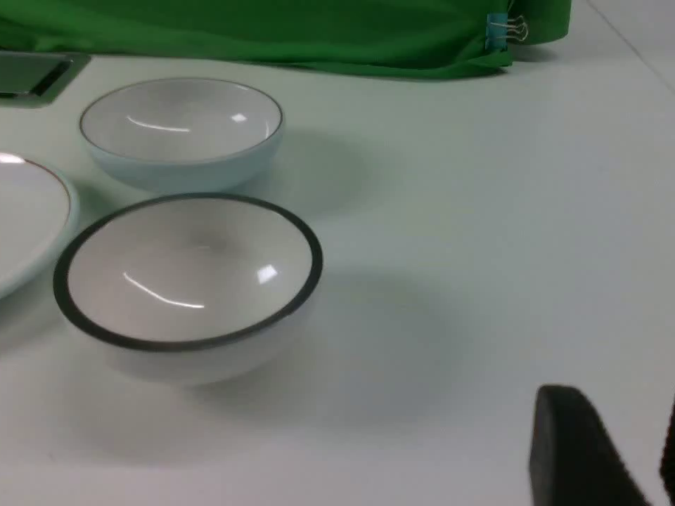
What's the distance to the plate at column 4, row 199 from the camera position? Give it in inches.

15.3in

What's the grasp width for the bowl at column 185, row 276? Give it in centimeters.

10.7cm

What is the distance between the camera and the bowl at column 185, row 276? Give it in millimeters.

320mm

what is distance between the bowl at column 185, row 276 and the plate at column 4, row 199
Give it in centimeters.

15.6cm

